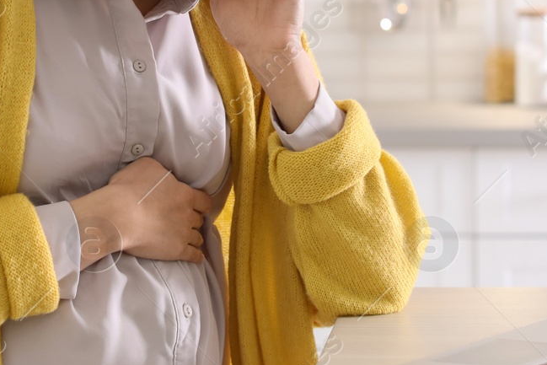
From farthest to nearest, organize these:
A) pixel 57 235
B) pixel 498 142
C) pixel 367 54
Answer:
pixel 367 54 → pixel 498 142 → pixel 57 235

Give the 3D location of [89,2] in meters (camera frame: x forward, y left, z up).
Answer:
(1.17, 0.19, 0.18)

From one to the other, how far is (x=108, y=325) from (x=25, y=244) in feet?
0.43

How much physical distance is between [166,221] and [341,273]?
0.62ft

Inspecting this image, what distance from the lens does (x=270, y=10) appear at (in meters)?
1.24

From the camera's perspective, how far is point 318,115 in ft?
3.92

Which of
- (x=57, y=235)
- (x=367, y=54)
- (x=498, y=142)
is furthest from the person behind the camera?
(x=367, y=54)

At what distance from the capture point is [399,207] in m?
1.28

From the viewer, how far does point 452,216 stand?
2538 millimetres

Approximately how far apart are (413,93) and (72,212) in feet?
6.82

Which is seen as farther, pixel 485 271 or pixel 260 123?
pixel 485 271

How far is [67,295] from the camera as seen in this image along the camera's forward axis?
1.07 metres

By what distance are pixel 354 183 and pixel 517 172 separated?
141cm

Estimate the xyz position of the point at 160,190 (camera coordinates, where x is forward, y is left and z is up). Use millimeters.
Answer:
(1151, 111, -7)

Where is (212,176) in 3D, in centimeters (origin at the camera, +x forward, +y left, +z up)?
(125, 6, 1)

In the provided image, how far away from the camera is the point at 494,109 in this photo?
2.87 metres

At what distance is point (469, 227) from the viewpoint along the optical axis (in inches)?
99.9

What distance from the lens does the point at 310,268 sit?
1.21 meters

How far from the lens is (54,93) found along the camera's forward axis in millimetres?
1127

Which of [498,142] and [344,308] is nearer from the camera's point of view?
[344,308]

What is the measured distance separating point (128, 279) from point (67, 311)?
0.08m

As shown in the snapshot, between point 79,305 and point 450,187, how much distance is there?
5.08 ft
